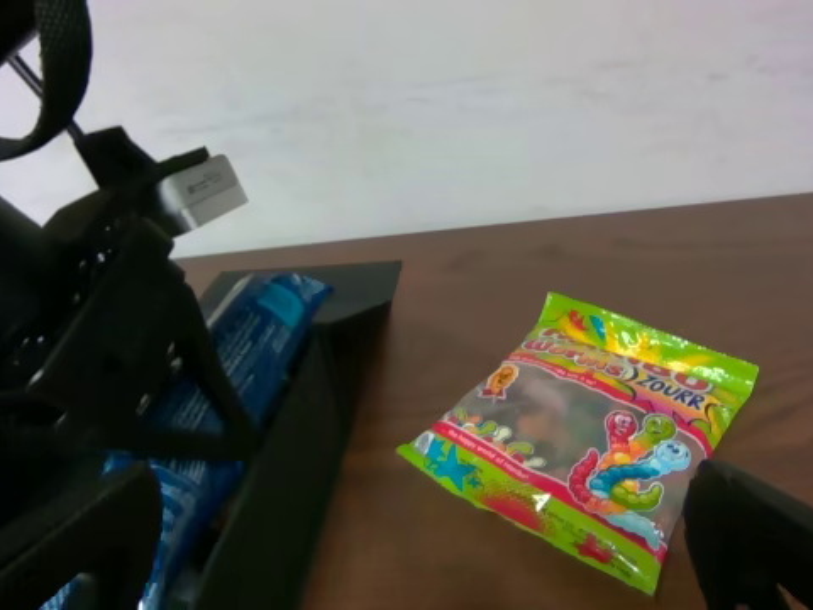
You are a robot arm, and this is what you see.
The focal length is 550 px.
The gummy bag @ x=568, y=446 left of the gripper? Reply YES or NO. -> NO
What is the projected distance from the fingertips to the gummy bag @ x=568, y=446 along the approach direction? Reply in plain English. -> Projected onto the approach axis, the distance from the fingertips to the gummy bag @ x=568, y=446 comes to 15.9cm.
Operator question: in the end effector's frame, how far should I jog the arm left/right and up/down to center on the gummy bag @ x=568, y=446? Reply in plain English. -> The alignment correction needed for the gummy bag @ x=568, y=446 in the gripper frame is 7.9cm to the right and 11.7cm down.
